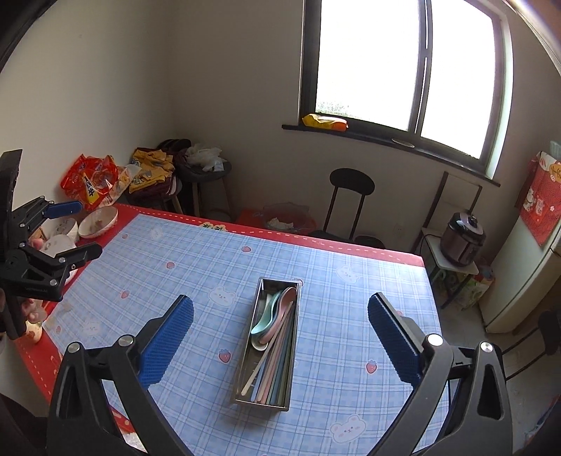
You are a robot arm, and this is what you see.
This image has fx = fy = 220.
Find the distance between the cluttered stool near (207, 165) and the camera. Somewhere near 112.6 cm.
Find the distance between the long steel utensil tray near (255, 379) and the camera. Somewhere near 33.8 cm.
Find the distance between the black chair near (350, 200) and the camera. Somewhere near 128.4 cm.
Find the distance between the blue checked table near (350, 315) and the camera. Somewhere near 45.5 cm.
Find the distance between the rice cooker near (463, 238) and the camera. Somewhere near 88.1 cm.
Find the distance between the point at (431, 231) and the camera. Somewhere near 124.5 cm.
